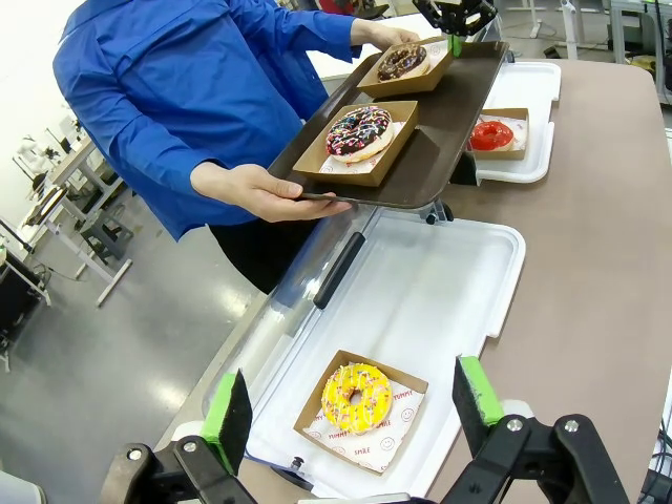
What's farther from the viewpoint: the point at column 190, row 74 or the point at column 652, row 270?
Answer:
the point at column 190, row 74
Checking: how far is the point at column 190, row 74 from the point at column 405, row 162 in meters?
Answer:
around 0.46m
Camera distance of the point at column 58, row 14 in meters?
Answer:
around 3.28m
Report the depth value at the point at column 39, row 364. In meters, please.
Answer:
around 2.62m
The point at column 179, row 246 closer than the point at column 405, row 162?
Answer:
no
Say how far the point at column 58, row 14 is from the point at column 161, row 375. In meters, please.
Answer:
around 4.92m
